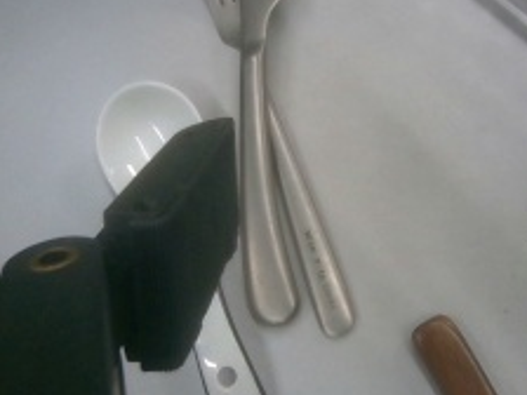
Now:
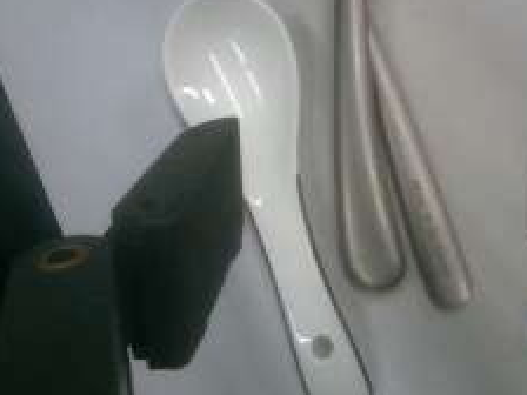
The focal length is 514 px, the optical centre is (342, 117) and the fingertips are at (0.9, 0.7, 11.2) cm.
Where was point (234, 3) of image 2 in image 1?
[156, 94]
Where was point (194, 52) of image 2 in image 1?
[122, 136]
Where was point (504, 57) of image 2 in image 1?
[383, 123]
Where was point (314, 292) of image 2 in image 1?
[220, 331]
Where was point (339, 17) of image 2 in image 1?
[244, 100]
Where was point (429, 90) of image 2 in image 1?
[321, 155]
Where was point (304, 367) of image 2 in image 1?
[212, 394]
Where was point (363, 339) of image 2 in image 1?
[264, 369]
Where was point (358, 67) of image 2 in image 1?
[260, 139]
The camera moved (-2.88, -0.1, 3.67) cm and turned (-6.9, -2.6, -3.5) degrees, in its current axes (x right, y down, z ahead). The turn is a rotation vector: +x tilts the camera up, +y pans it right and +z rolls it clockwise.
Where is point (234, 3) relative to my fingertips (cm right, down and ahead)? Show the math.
In image 1: (156, 94)
Lens distortion: small
Corrected for the turn = (156, 94) rotated by (6.9, 2.6, 3.5) degrees = (183, 22)
Shift in x = 183 - 234 = -51 px
Pixels from centre = 183 - 342 = -159 px
Depth = (focal length * move right - pixels from centre * move ahead) / shift = (514 * (-2.88) - (-159) * 3.67) / (-51) = (-1480.32 - (-583.53)) / (-51) = -896.79 / (-51) = 17.6 cm
Right of the camera = (x - centre x) * depth / focal length = (234 - 342) * 17.6 / 514 = -3.7 cm
Down from the camera = (y - centre y) * depth / focal length = (3 - 117) * 17.6 / 514 = -3.9 cm
From the fingertips = (right, down, depth) - fingertips = (-3.7, -3.9, 17.6) - (0.9, 0.7, 11.2) = (-4.6, -4.6, 6.4) cm
Would closing now pinch that exact spot? no
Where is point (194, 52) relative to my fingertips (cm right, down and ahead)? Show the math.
In image 1: (122, 136)
Lens distortion: small
Corrected for the turn = (122, 136) rotated by (6.9, 2.6, 3.5) degrees = (149, 62)
Shift in x = 149 - 194 = -45 px
Pixels from centre = 149 - 342 = -193 px
Depth = (focal length * move right - pixels from centre * move ahead) / shift = (514 * (-2.88) - (-193) * 3.67) / (-45) = (-1480.32 - (-708.31)) / (-45) = -772.01 / (-45) = 17.2 cm
Right of the camera = (x - centre x) * depth / focal length = (194 - 342) * 17.2 / 514 = -5.0 cm
Down from the camera = (y - centre y) * depth / focal length = (52 - 117) * 17.2 / 514 = -2.2 cm
From the fingertips = (right, down, depth) - fingertips = (-5.0, -2.2, 17.2) - (0.9, 0.7, 11.2) = (-5.9, -2.9, 6.0) cm
Would closing now pinch that exact spot? no
